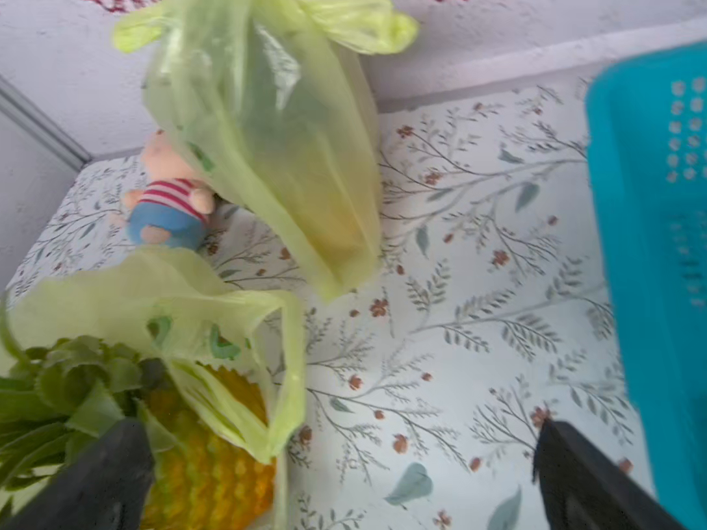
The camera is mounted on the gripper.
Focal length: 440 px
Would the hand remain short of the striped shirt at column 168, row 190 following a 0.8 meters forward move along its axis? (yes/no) No
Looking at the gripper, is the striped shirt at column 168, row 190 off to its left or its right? Left
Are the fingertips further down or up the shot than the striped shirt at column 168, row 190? Down
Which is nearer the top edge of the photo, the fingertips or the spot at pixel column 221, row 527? The fingertips
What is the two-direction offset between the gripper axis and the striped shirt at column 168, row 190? Left by 0.199 meters, then down by 0.121 meters
